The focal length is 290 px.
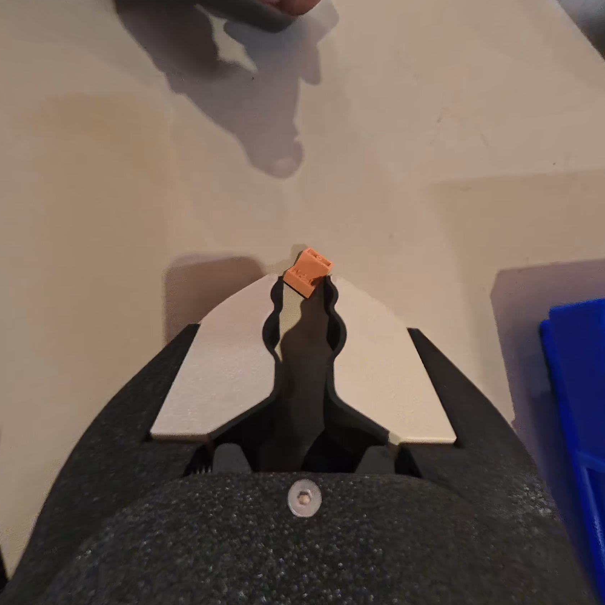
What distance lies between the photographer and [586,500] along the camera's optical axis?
0.402 feet

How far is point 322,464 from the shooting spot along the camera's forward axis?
14.1cm

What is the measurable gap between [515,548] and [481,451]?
1.8 centimetres

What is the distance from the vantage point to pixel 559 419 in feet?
0.501

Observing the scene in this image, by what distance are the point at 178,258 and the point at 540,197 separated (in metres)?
0.206

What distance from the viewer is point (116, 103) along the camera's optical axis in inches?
5.97

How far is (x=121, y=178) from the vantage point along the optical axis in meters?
0.148

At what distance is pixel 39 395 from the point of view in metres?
0.134

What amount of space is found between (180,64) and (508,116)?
0.632 feet

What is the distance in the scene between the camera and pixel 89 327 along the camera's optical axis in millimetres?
139

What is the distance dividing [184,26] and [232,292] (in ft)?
0.505

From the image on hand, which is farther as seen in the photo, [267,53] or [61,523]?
[267,53]

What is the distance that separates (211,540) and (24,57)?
9.28 inches

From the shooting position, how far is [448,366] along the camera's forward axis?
0.082 meters

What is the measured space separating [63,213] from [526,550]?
0.201 metres

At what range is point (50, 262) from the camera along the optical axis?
0.461ft

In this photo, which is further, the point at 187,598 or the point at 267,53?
the point at 267,53

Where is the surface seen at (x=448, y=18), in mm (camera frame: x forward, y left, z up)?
(174, -90, 177)

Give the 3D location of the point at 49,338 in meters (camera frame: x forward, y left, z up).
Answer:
(0.137, 0.119, -0.016)

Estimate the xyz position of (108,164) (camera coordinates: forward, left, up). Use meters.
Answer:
(0.148, 0.100, 0.072)
